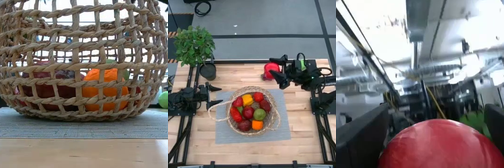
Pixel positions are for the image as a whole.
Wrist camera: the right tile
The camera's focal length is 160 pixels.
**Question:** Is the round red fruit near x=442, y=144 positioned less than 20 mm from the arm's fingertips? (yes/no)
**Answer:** No.

